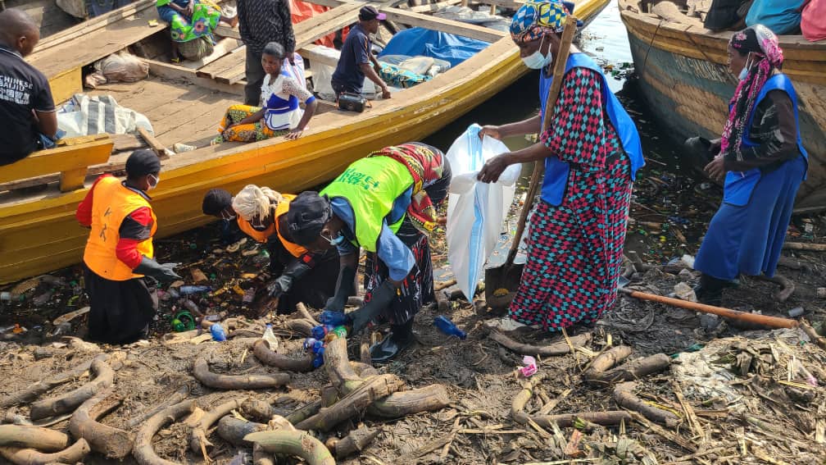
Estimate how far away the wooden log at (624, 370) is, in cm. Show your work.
Opposite edges: (589, 382), (670, 359)
Actual span ≈ 43.4 cm
Span in pixels = √((670 - 589)² + (382 - 359)²) = 84 px
Focal length ≈ 630 px
Depth = focal length · actual span / span in pixels = 630 · 43.4 / 84 = 325.5 cm
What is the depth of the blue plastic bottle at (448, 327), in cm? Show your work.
Opposite edges: (436, 316), (462, 340)
Actual span ≈ 23.4 cm
Span in pixels = √((462 - 436)² + (340 - 316)²) = 35 px
Depth = focal length · actual span / span in pixels = 630 · 23.4 / 35 = 421.2 cm
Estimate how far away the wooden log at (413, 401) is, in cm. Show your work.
Opposite edges: (367, 411), (448, 394)
Actual span ≈ 40.2 cm
Span in pixels = √((448 - 367)² + (411 - 394)²) = 83 px
Depth = focal length · actual span / span in pixels = 630 · 40.2 / 83 = 305.1 cm
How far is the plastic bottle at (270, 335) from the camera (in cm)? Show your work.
Opposite edges: (266, 324), (276, 351)
Actual span ≈ 17.5 cm
Span in pixels = √((276 - 266)² + (351 - 324)²) = 29 px
Depth = focal length · actual span / span in pixels = 630 · 17.5 / 29 = 380.2 cm
